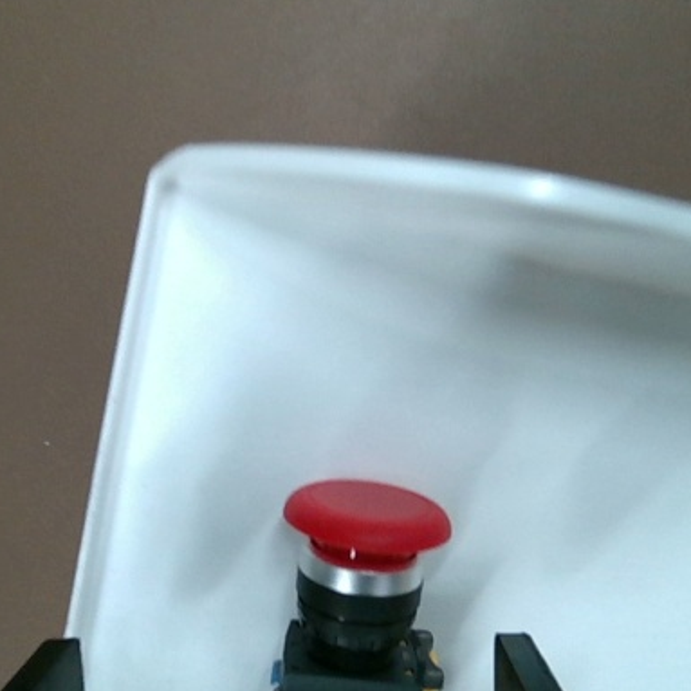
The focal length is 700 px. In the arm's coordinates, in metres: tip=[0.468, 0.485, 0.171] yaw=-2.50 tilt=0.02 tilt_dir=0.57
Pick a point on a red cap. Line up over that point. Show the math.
Red cap: pixel (363, 525)
Going straight down, the gripper lands at: (298, 585)
Offset right in the image ≈ 0.019 m
Offset up in the image ≈ 0.018 m
Image right, in the arm's axes = (cos(yaw), sin(yaw)) = (cos(-2.50), sin(-2.50)) = (-0.801, -0.598)
Image up, in the arm's axes = (-sin(yaw), cos(yaw)) = (0.598, -0.801)
Move = offset right × image right + offset up × image up = 0.019 × (-0.801, -0.598) + 0.018 × (0.598, -0.801) = (-0.004, -0.026) m
New position = tip + move = (0.468, 0.485) + (-0.004, -0.026) = (0.464, 0.459) m
Length of the move = √((-0.004)² + (-0.026)²) = 0.026 m
Lined up to begin with (within 0.02 m)? 0.026 ≥ 0.02, so no
